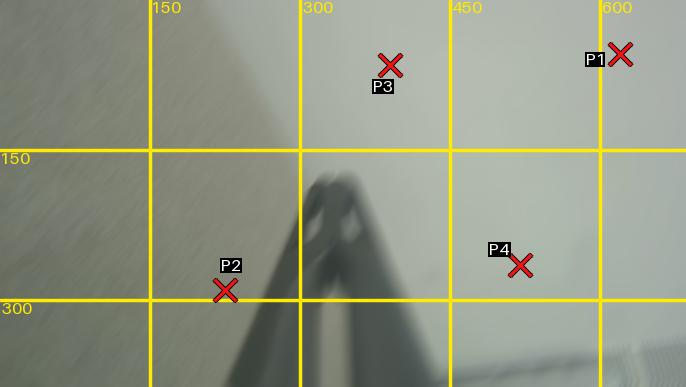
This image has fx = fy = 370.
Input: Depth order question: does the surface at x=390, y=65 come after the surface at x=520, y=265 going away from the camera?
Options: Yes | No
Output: No
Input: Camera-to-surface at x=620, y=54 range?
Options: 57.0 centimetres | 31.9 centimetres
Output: 57.0 centimetres
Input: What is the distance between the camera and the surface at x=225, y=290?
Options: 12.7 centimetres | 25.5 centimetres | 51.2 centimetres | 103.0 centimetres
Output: 25.5 centimetres
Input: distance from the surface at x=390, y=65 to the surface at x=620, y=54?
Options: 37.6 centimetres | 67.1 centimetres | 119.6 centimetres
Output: 37.6 centimetres
